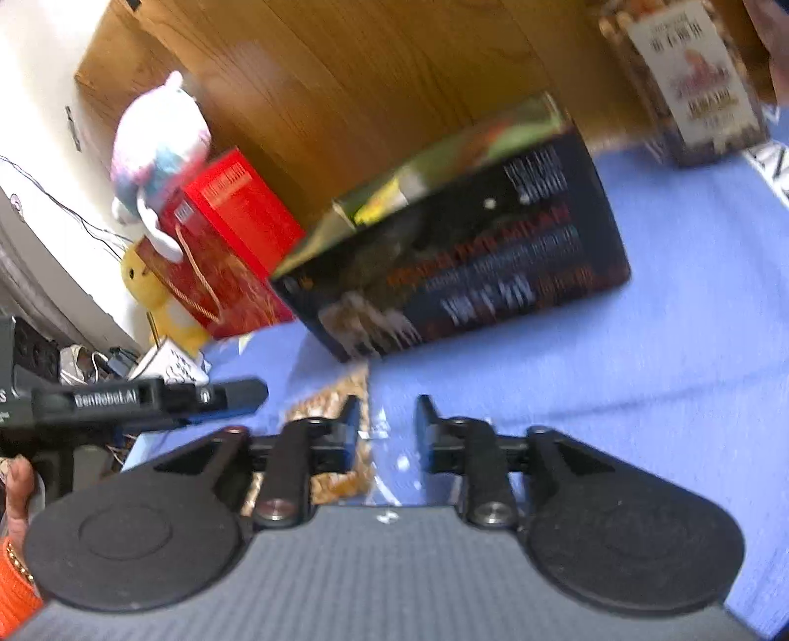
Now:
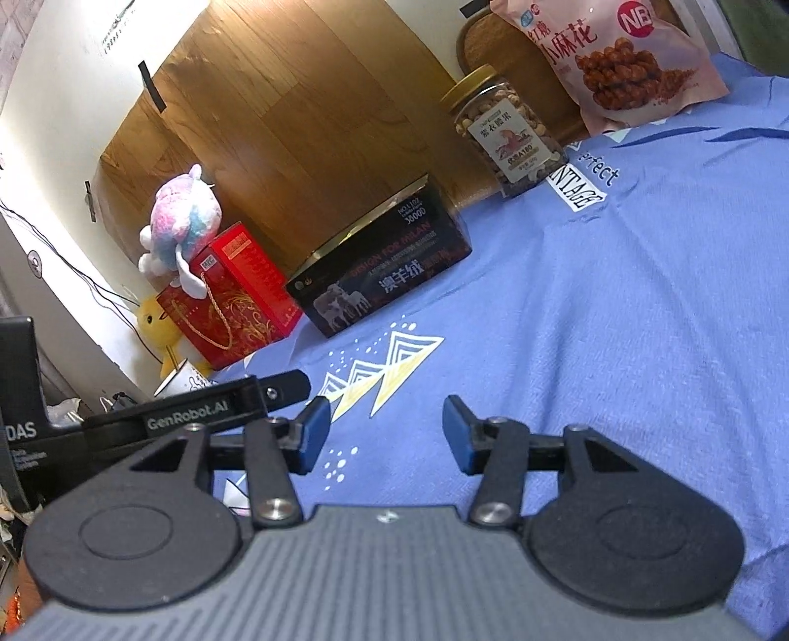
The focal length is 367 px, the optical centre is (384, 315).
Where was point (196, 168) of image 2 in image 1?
[175, 77]
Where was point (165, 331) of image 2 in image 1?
[149, 290]
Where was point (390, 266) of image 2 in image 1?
[469, 278]
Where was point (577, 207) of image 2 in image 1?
out of view
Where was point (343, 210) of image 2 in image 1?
[389, 135]
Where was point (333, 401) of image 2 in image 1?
hidden
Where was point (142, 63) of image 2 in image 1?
out of view
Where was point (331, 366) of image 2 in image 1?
hidden
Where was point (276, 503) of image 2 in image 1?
on the gripper
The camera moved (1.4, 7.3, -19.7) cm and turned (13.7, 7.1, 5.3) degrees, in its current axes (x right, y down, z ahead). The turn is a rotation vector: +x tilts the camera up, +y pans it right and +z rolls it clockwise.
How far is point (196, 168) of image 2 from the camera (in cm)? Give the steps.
Same point in image 1: (175, 77)
Lens distortion: too large to triangulate
Depth by eye: about 52.1 cm
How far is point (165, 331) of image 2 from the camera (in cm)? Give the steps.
Same point in image 1: (149, 290)
Lens distortion: too large to triangulate
Depth by eye: about 61.3 cm
